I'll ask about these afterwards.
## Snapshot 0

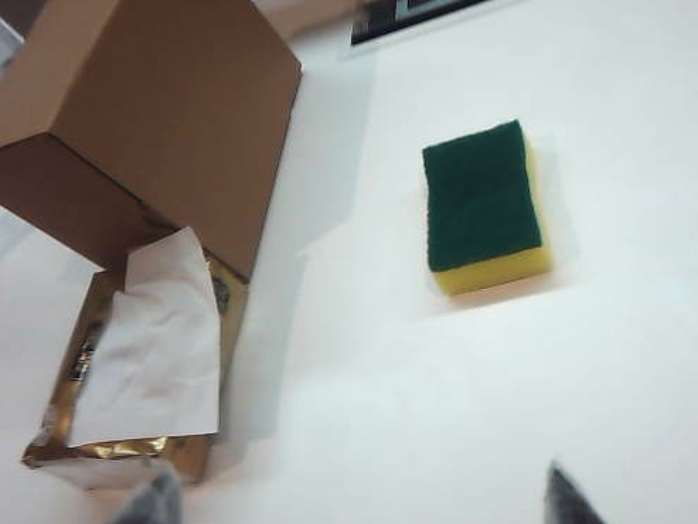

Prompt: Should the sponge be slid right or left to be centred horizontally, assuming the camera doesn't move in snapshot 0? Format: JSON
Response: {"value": "left"}

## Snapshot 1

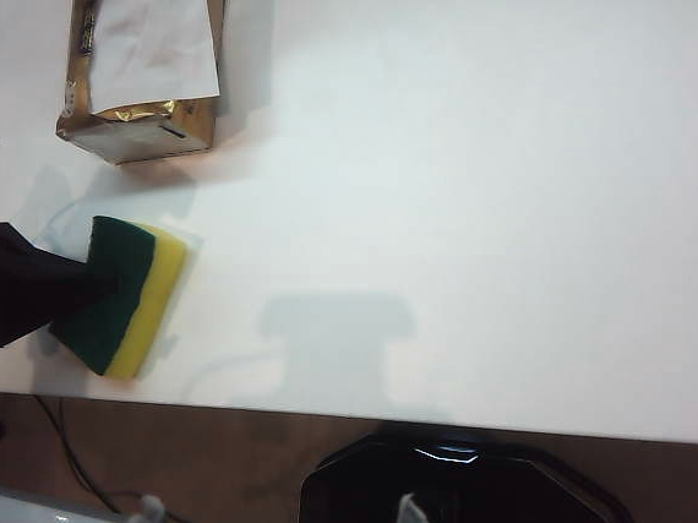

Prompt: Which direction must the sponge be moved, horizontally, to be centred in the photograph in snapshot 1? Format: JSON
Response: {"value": "right"}

